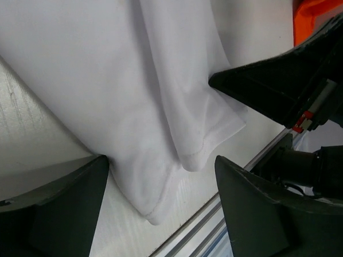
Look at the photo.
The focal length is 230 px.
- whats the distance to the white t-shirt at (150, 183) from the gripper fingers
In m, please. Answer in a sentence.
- The gap from the gripper tips to the white t-shirt at (150, 183) is around 0.038 metres.
